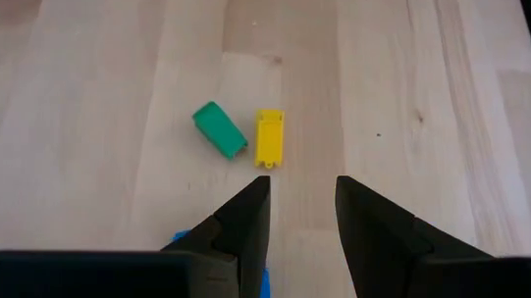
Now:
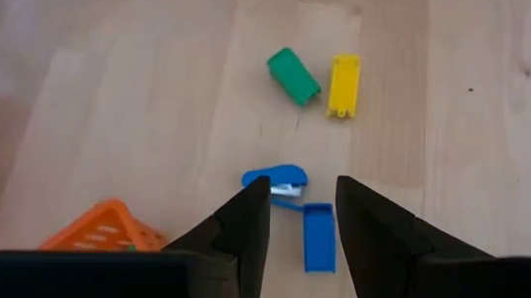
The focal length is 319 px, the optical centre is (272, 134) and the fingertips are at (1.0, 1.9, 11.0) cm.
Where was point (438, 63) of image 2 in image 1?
[350, 111]
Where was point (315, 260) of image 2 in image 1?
out of view
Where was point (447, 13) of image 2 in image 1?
[355, 65]
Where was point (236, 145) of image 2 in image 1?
[163, 202]
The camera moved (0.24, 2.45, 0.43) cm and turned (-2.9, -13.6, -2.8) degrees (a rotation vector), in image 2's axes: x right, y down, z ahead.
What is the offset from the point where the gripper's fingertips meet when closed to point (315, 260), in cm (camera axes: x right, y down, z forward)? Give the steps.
Same point in image 1: out of view, so can't triangulate
Estimated depth ≈ 17.3 cm
Right of the camera = (x − centre x) × depth ÷ focal length = (315 − 272) × 17.3 ÷ 319 = 2.3 cm
Down from the camera = (y − centre y) × depth ÷ focal length = (260 − 134) × 17.3 ÷ 319 = 6.8 cm
Offset = (right, down, depth) − fingertips = (2.3, 6.8, 17.3) − (1.0, 1.9, 11.0) = (1.3, 4.9, 6.3) cm
If I closed now, would that point be between the fingertips? no
